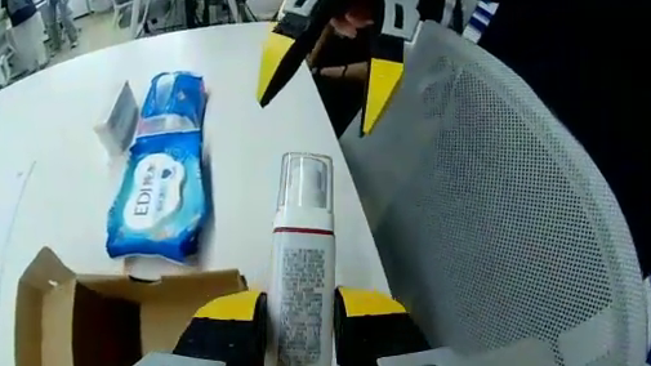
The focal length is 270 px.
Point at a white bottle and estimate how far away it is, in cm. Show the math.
Pixel: (301, 294)
Opposite edges: (270, 281), (335, 285)
Size in the image = √((335 − 270)² + (285 − 281)²) = 65 px
Actual size ≈ 2.6 cm
Depth = focal length × actual size ÷ size in the image = 270 × 2.6 ÷ 65 = 10.8 cm
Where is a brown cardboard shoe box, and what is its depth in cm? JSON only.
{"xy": [103, 321], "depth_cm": 17.1}
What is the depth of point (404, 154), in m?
0.31
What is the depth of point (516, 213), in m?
0.19
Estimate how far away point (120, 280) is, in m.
0.17
